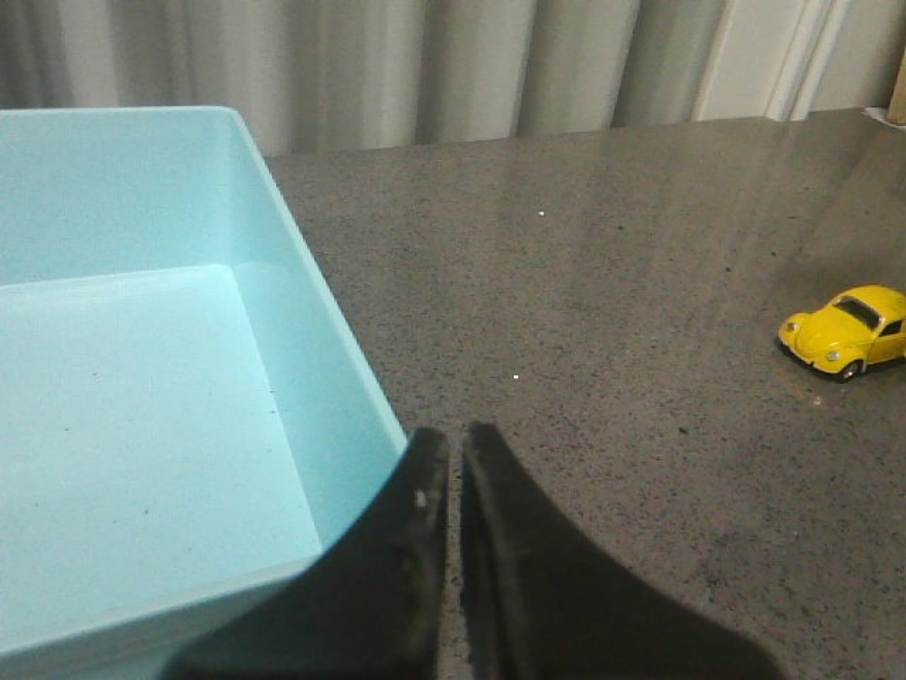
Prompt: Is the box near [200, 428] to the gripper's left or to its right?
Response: left

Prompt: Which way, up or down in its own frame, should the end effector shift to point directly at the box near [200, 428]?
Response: down

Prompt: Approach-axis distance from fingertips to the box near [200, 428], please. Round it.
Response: 19 centimetres

